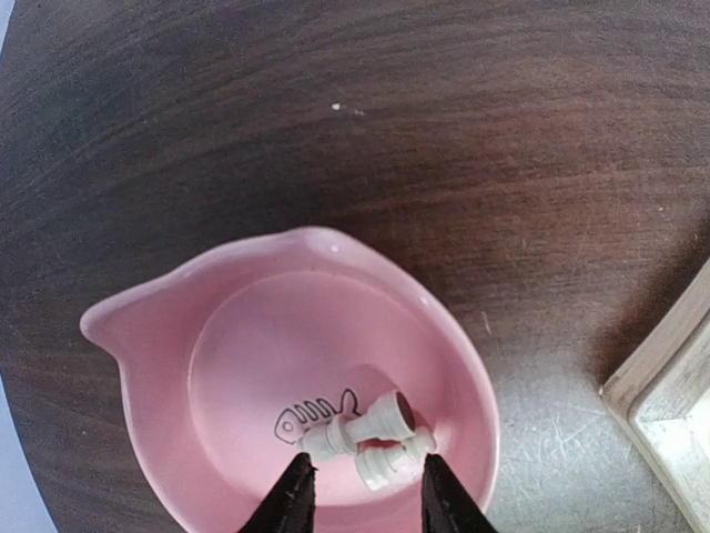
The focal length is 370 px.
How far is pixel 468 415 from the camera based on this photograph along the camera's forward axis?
10.9cm

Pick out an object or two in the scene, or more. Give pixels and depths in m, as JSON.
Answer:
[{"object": "pink bowl", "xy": [279, 250], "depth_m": 0.096}]

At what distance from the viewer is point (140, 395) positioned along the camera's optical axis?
11.3 centimetres

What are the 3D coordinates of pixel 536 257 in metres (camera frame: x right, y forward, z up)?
(0.062, 0.126, 0.007)

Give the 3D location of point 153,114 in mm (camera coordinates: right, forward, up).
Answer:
(-99, 145, 76)

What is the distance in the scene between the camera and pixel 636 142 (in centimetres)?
11.6

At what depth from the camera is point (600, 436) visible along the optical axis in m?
0.12

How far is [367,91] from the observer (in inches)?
5.15

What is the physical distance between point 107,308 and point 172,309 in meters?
0.03

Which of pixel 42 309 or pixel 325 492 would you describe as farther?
pixel 42 309

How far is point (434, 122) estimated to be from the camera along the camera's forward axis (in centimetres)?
12.8

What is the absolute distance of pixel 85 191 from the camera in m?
0.15

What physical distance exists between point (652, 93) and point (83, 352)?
11.85 inches

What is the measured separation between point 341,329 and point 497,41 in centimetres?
12.7

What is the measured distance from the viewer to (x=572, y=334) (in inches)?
4.93

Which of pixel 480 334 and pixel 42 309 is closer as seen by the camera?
pixel 480 334

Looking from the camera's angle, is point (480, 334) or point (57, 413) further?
point (57, 413)

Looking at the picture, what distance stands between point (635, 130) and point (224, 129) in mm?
169
